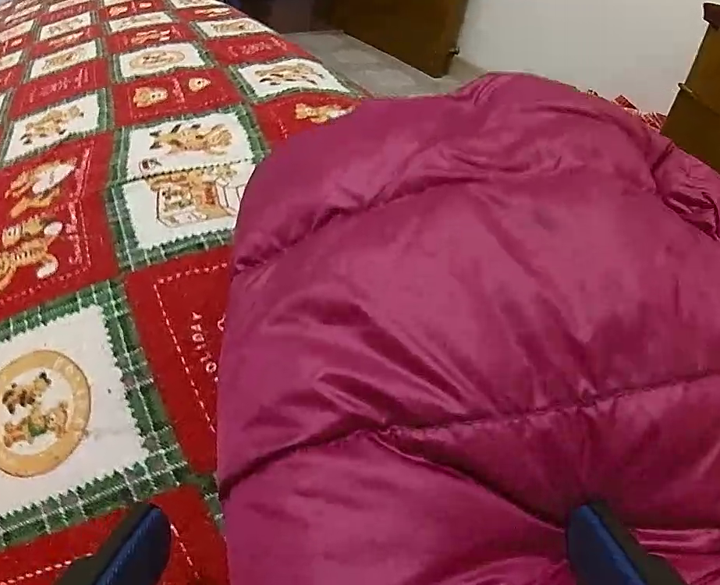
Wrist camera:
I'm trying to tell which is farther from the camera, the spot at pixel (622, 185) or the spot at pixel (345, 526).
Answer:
the spot at pixel (622, 185)
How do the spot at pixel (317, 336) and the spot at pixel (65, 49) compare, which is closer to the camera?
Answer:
the spot at pixel (317, 336)
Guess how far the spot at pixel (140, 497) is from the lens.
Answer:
13.0 cm
